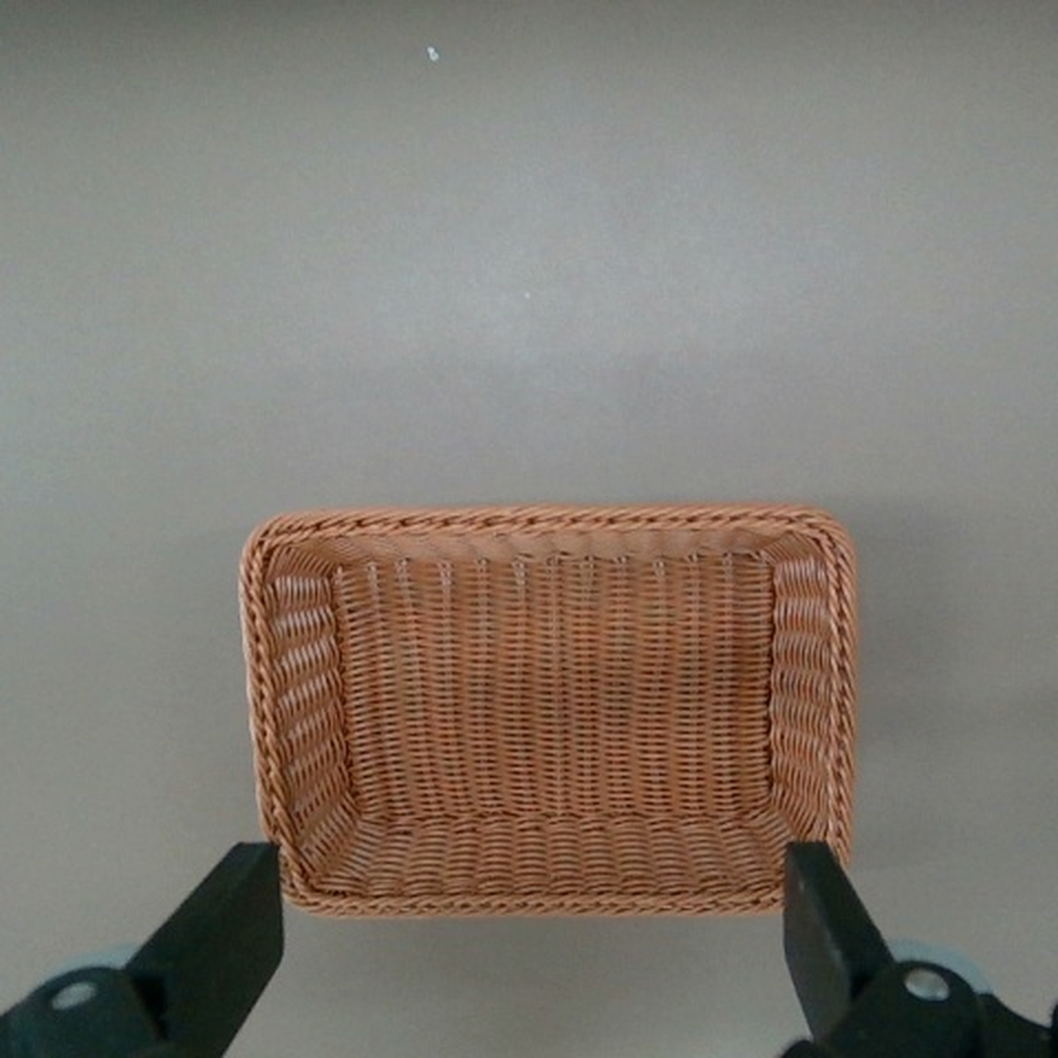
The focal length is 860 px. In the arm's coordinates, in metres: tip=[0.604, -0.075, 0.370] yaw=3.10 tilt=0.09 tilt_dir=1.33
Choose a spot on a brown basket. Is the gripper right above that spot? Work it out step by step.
Brown basket: pixel (530, 710)
Where the gripper would land: (581, 541)
Gap right in the picture: about -0.035 m
Gap up in the picture: about -0.113 m
Picture right, in the arm's axes = (cos(yaw), sin(yaw)) = (cos(3.10), sin(3.10)) = (-0.999, 0.042)
Picture up, in the arm's axes = (-sin(yaw), cos(yaw)) = (-0.042, -0.999)
Move = gap right * picture right + gap up * picture up = -0.035 * (-0.999, 0.042) + (-0.113) * (-0.042, -0.999) = (0.040, 0.111) m
New position = tip + move = (0.604, -0.075) + (0.040, 0.111) = (0.644, 0.036) m
Length of the move = sqrt(0.040^2 + 0.111^2) = 0.118 m
Lined up (within 0.02 m)? 0.118 >= 0.02, so no
